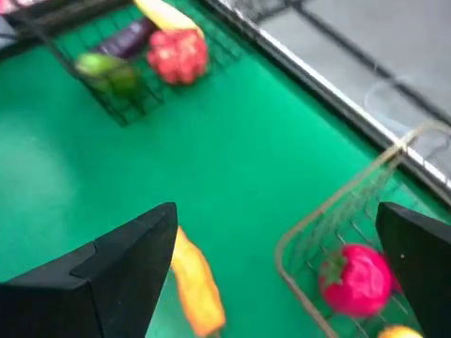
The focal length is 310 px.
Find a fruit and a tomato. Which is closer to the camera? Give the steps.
Fruit: pixel (108, 73), depth ~ 30.7 cm
Tomato: pixel (356, 278), depth ~ 27.8 cm
Comparison: 27.8 < 30.7
Answer: tomato
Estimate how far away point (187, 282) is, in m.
0.300
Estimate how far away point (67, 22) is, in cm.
48.9
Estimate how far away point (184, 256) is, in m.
0.312
